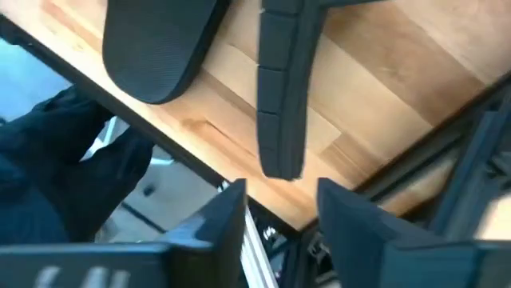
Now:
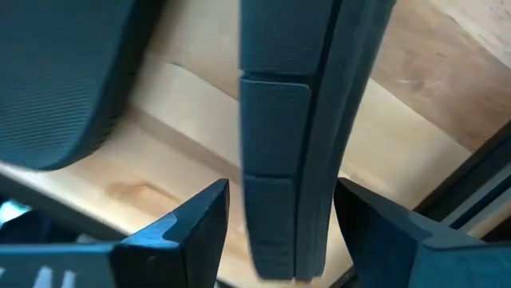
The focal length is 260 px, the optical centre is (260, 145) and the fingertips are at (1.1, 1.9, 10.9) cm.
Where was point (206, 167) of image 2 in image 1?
[244, 114]
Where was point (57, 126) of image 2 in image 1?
[163, 78]
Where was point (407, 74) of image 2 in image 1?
[385, 64]
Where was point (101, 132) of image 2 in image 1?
[185, 85]
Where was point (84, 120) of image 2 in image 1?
[177, 76]
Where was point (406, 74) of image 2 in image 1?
[385, 63]
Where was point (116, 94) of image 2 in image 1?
[195, 62]
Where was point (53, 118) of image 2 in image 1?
[159, 70]
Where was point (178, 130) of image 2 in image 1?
[229, 88]
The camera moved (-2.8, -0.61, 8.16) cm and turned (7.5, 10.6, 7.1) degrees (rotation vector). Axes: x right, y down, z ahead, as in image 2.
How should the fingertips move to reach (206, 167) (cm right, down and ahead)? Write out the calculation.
In image 1: (244, 114)
Lens distortion: small
Corrected for the turn = (244, 114) rotated by (-7.5, -10.6, -7.1) degrees = (193, 153)
Disparity in y = 153 - 167 = -14 px
Pixels from centre = 153 - 145 = 8 px
Depth = (focal length * move down - pixels from centre * move ahead) / disparity = (260 * (-0.61) - 8 * 8.16) / (-14) = (-158.6 - 65.28) / (-14) = -223.88 / (-14) = 16.0 cm
Right of the camera = (x - centre x) * depth / focal length = (206 - 260) * 16.0 / 260 = -3.3 cm
Down from the camera = (y - centre y) * depth / focal length = (167 - 145) * 16.0 / 260 = 1.4 cm
From the fingertips = (right, down, depth) - fingertips = (-3.3, 1.4, 16.0) - (1.1, 1.9, 10.9) = (-4.4, -0.5, 5.1) cm
Would closing now pinch that exact spot? no
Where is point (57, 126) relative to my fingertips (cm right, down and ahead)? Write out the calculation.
In image 1: (163, 78)
Lens distortion: small
Corrected for the turn = (163, 78) rotated by (-7.5, -10.6, -7.1) degrees = (100, 125)
Disparity in x = 100 - 57 = 43 px
Pixels from centre = 100 - 260 = -160 px
Depth = (focal length * move right - pixels from centre * move ahead) / disparity = (260 * (-2.8) - (-160) * 8.16) / 43 = (-728 - (-1305.6)) / 43 = 577.6 / 43 = 13.4 cm
Right of the camera: about -10.6 cm
Down from the camera: about -1.0 cm
From the fingertips = (right, down, depth) - fingertips = (-10.6, -1.0, 13.4) - (1.1, 1.9, 10.9) = (-11.7, -2.9, 2.5) cm
Would closing now pinch that exact spot? no
